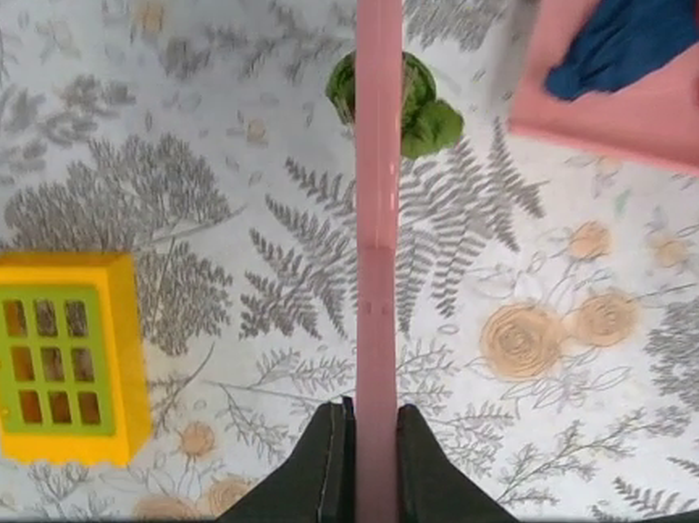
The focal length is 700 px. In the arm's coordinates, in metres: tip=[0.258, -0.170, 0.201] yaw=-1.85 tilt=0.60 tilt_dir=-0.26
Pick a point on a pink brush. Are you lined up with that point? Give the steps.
Pink brush: at (380, 381)
Where the gripper would land if lowered straight down: (387, 258)
Gap right in the picture ≈ 0.002 m
Gap up in the picture ≈ 0.017 m, after correcting for the viewing angle (in raw pixels, the point is below the landing spot)
Picture right, in the arm's axes = (cos(yaw), sin(yaw)) = (cos(-1.85), sin(-1.85)) = (-0.276, -0.961)
Picture up, in the arm's axes = (-sin(yaw), cos(yaw)) = (0.961, -0.276)
Move = gap right × picture right + gap up × picture up = 0.002 × (-0.276, -0.961) + 0.017 × (0.961, -0.276) = (0.016, -0.007) m
Goal = tip + move = (0.258, -0.170) + (0.016, -0.007) = (0.274, -0.177) m
Length of the move = √(0.016² + (-0.007)²) = 0.017 m
Lined up (within 0.02 m)? 0.017 < 0.02, so yes
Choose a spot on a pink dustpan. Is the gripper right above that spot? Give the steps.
Pink dustpan: at (641, 123)
Where the gripper would land if lowered straight down: (387, 258)
Gap right in the picture ≈ 0.102 m
Gap up in the picture ≈ 0.061 m
Picture right, in the arm's axes = (cos(yaw), sin(yaw)) = (cos(-1.85), sin(-1.85)) = (-0.276, -0.961)
Picture up, in the arm's axes = (-sin(yaw), cos(yaw)) = (0.961, -0.276)
Move = gap right × picture right + gap up × picture up = 0.102 × (-0.276, -0.961) + 0.061 × (0.961, -0.276) = (0.030, -0.115) m
Goal = tip + move = (0.258, -0.170) + (0.030, -0.115) = (0.288, -0.285) m
Length of the move = √(0.030² + (-0.115)²) = 0.119 m
Lined up (within 0.02 m)? 0.119 ≥ 0.02, so no
